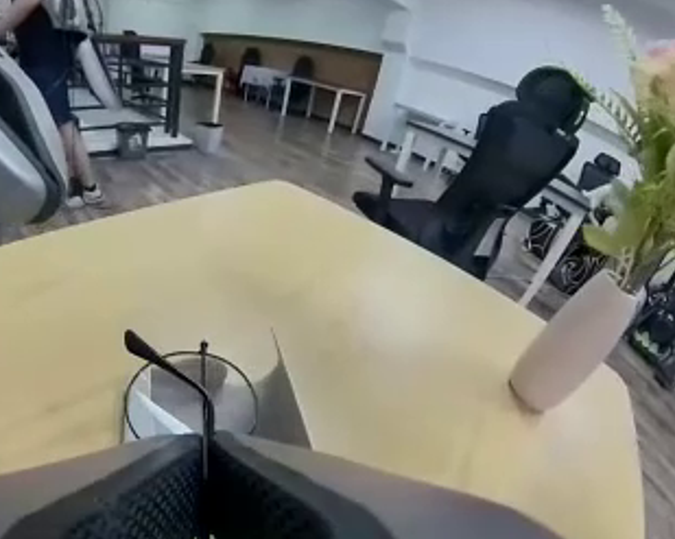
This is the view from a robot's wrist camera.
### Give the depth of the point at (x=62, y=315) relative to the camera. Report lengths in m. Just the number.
0.190

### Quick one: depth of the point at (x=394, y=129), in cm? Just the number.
524.9

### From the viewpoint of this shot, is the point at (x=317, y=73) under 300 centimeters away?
no

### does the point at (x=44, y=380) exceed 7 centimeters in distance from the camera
yes

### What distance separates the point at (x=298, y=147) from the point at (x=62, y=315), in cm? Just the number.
395.0

